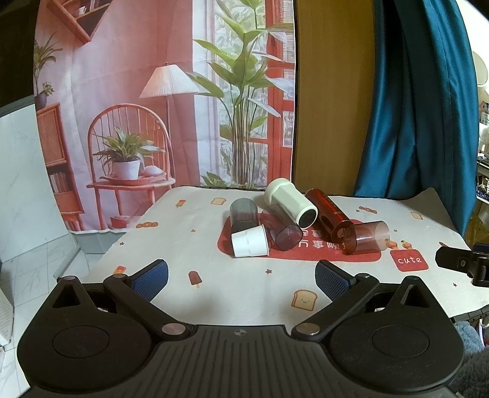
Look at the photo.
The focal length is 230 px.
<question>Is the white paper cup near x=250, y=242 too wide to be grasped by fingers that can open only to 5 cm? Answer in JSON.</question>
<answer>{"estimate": true}</answer>
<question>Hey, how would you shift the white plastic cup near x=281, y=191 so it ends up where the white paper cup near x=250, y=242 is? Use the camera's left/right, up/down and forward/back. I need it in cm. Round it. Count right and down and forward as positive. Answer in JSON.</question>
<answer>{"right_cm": -8, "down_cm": 11, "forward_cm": -13}</answer>
